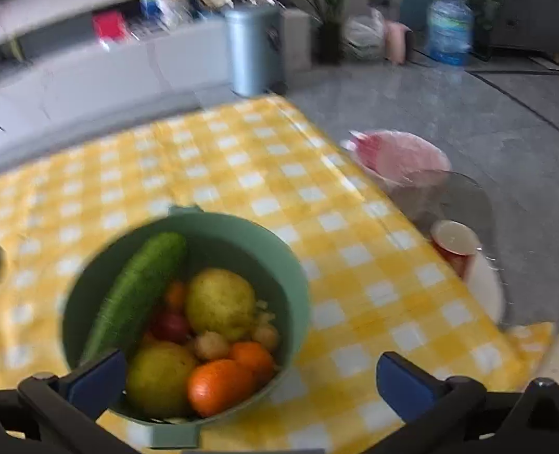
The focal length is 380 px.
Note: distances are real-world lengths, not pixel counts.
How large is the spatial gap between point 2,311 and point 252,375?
31.8 cm

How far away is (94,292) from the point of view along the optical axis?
1.020 ft

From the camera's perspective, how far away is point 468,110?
5.341ft

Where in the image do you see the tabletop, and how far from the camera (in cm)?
[154, 161], 56.7 cm

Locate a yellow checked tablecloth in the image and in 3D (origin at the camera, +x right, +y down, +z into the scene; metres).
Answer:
[238, 171], at (-0.056, -0.077, 0.535)

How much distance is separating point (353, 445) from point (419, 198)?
0.57 metres

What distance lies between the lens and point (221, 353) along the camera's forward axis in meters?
0.28

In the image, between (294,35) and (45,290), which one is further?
(294,35)

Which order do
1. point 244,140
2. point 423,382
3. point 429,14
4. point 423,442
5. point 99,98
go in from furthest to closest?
1. point 429,14
2. point 99,98
3. point 244,140
4. point 423,382
5. point 423,442

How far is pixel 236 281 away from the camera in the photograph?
0.32 metres

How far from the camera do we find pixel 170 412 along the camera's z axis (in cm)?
25.8

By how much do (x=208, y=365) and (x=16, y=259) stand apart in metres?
0.34

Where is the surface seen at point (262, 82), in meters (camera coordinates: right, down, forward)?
(-0.066, -0.635, 1.630)

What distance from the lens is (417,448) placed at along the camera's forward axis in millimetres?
60

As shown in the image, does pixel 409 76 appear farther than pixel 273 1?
Yes

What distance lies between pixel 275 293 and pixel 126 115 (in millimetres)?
1554

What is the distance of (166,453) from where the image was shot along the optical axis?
26.0 centimetres

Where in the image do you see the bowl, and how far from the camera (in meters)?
(293, 275), 0.311 meters

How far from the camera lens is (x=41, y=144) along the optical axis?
4.901ft

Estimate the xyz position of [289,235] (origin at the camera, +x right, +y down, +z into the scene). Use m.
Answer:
(0.011, 0.010, 0.440)
